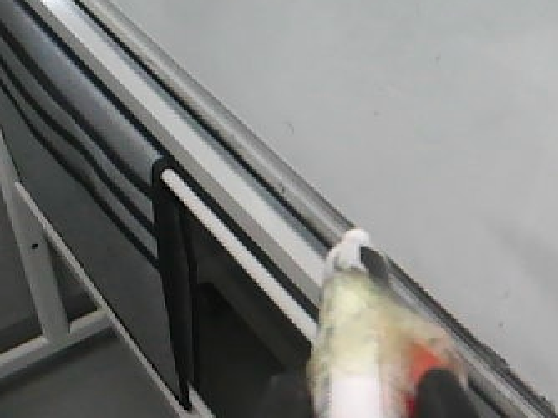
The camera is separated from point <223, 164> by 489 millimetres.
The distance between the lens and point <172, 57> is 491 millimetres.
Point <548, 226> has a depth from the camera of 267 millimetres.
Depth comparison of point <431, 89> and point <159, 408>: the farther is point <159, 408>.
The distance from point <548, 226> to point <172, 57> is 286 millimetres.
Seen from the camera, of point <400, 203> and point <326, 208> the further one is point <326, 208>.
Between point <223, 164> and point <159, 408>, the distance is 931 millimetres.
